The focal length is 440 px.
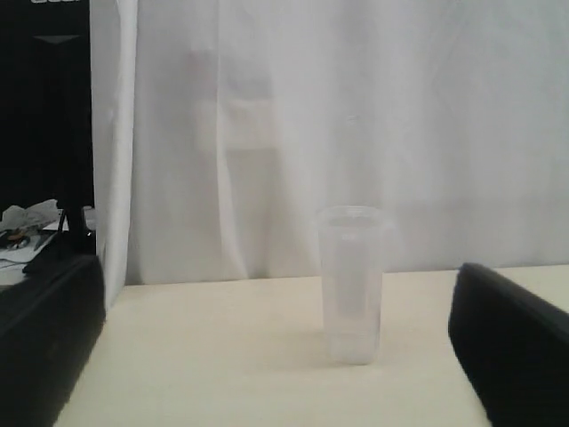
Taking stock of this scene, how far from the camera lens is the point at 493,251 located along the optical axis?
728 millimetres

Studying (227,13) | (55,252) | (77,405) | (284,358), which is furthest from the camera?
(55,252)

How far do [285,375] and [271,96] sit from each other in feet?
1.198

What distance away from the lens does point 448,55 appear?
644 mm

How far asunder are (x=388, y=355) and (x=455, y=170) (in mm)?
323

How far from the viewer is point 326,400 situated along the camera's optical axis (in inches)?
17.59

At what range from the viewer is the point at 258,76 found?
61.0 cm

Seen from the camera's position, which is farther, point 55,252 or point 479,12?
point 55,252

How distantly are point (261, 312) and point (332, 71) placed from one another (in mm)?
356

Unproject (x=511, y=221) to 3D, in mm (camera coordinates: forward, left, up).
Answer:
(717, -372, -46)

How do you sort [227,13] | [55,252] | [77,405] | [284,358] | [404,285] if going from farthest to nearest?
[55,252] → [404,285] → [227,13] → [284,358] → [77,405]

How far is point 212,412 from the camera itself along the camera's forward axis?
1.434 feet

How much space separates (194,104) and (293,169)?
17.2 centimetres

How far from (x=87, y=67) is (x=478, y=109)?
61.7cm

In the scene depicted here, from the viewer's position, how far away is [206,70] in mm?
601

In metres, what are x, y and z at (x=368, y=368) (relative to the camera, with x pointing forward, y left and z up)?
(0.492, -0.096, -0.196)

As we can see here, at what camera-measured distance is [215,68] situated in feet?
1.971

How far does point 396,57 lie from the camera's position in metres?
0.636

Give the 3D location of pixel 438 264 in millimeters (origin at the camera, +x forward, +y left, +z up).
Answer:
(729, -259, -118)

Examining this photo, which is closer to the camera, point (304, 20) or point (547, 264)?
point (304, 20)

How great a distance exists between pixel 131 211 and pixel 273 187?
0.218 meters

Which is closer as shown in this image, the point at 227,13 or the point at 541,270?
the point at 227,13

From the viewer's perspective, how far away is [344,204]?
0.692 m
